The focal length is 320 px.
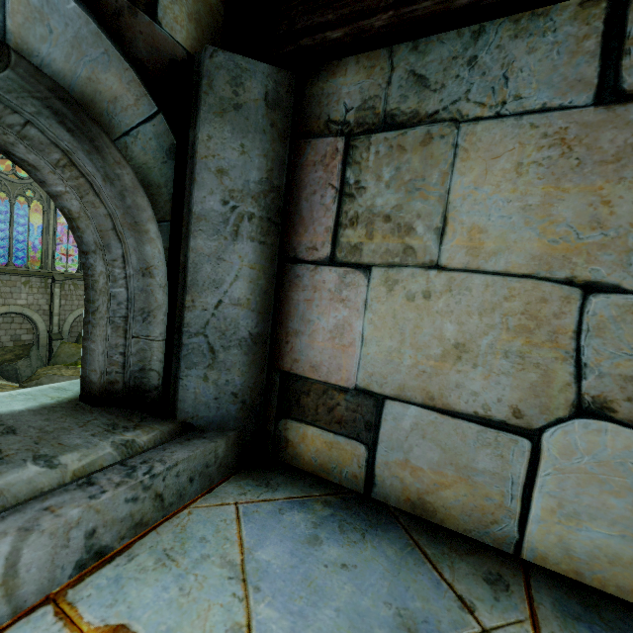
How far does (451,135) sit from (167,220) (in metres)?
0.94

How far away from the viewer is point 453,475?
0.95 m

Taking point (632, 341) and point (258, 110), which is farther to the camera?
point (258, 110)

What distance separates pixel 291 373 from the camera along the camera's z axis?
3.96 feet

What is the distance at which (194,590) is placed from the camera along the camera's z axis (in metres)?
0.68

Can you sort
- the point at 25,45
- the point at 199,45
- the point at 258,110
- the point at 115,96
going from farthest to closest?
the point at 199,45, the point at 258,110, the point at 115,96, the point at 25,45

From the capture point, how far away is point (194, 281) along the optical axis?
1.04m

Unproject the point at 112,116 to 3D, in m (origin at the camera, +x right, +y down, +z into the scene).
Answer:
(-0.57, -0.56, 0.89)

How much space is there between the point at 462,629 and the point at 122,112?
60.5 inches

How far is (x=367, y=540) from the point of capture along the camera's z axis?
879 mm

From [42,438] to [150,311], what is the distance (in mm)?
454

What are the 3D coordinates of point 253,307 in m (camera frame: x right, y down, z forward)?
(-0.22, -0.03, 1.11)

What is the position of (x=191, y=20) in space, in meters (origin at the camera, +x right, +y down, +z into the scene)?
(-0.44, -1.04, 1.11)

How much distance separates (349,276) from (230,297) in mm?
413

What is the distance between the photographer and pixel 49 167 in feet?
2.94

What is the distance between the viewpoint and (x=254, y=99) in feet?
3.40

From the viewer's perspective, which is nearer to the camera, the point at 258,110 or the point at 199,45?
the point at 258,110

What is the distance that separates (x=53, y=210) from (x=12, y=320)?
841cm

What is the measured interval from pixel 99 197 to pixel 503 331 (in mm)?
1260

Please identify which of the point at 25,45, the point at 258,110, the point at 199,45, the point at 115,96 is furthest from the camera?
the point at 199,45

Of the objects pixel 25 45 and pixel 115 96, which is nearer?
pixel 25 45

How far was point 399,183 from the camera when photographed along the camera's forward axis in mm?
1009

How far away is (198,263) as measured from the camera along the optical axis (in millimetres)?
1040
